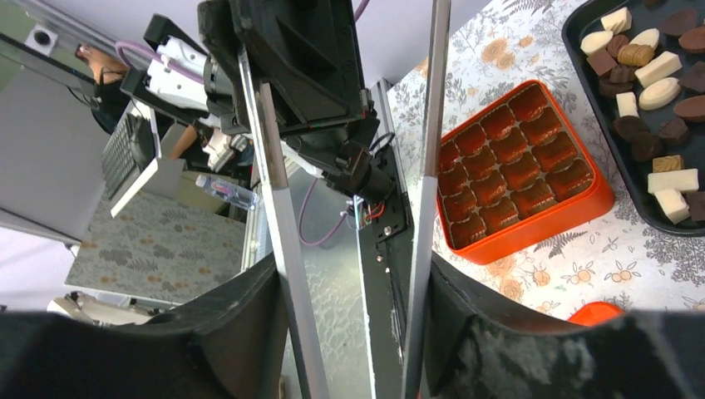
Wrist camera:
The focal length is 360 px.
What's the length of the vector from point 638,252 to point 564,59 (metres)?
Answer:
0.286 m
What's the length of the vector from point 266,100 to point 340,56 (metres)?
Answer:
0.082 m
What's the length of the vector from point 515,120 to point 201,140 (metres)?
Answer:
1.374 m
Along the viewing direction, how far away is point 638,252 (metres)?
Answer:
0.353 m
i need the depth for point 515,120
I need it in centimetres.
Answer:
46.9 cm
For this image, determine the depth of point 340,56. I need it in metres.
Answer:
0.187 m
